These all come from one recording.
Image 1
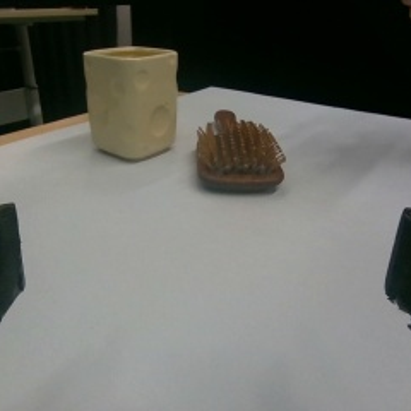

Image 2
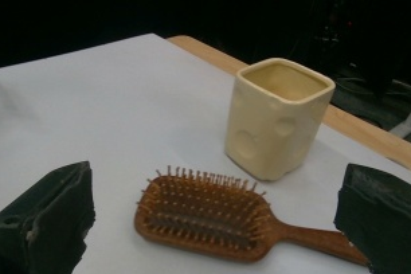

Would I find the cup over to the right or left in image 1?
left
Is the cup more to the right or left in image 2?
right
